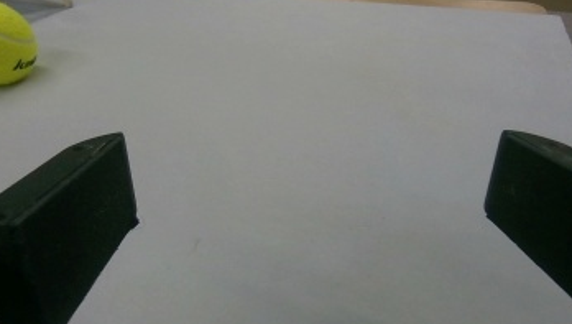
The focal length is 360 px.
Determine whether pixel [25, 247] is located at a distance greater than 10 cm from the camera.

No.

camera to pixel [512, 55] distance pls
[cm] Digits only.

26.8

What's the camera's distance to pixel [474, 99]? [cm] Digits only.

22.6

whats closer to the camera pixel [370, 290] or pixel [296, 104]

pixel [370, 290]

i need the depth for pixel [370, 0]
[cm] Digits only.

43.9

